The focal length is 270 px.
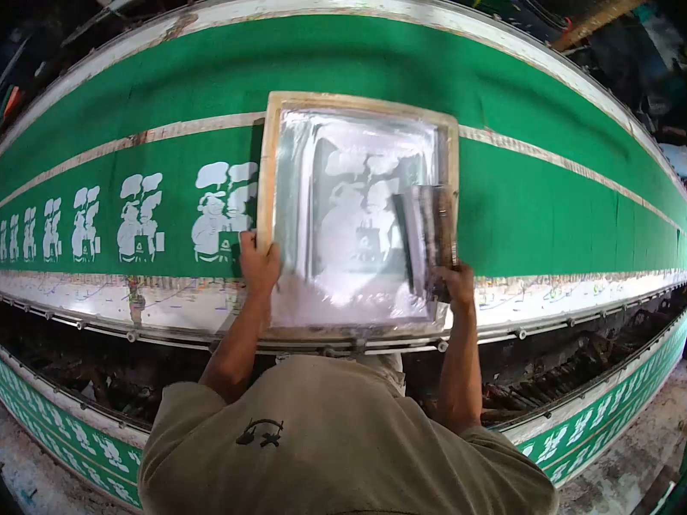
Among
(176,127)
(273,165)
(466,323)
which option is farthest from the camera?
(176,127)

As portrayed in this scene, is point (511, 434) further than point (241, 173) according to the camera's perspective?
Yes

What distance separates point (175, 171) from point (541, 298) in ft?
3.90

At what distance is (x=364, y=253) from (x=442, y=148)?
0.34m

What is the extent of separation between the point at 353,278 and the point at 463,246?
1.069ft

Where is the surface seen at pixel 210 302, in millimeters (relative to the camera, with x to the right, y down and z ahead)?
(-344, 113, 614)

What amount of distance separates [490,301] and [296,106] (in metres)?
0.73

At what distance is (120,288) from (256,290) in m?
0.53

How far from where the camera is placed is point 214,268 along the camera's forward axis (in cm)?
61.6

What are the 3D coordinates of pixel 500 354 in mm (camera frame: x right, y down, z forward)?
(1046, 640, 1449)

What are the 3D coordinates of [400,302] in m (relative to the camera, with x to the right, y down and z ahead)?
(0.141, 0.113, 0.642)

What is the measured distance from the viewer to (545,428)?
0.76 metres

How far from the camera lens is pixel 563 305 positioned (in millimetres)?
706

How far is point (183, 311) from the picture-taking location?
0.61 meters

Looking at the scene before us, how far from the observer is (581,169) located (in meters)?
0.67

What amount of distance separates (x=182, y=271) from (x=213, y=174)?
0.880ft

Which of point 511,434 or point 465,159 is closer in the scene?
point 465,159

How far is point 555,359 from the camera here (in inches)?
60.58

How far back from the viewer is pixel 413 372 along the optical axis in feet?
5.02

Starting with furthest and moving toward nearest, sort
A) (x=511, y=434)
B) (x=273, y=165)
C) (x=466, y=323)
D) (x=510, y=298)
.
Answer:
(x=511, y=434) > (x=510, y=298) > (x=273, y=165) > (x=466, y=323)

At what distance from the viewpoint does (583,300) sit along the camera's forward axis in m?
0.71

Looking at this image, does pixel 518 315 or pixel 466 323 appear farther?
pixel 518 315

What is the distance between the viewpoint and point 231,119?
58.9 centimetres
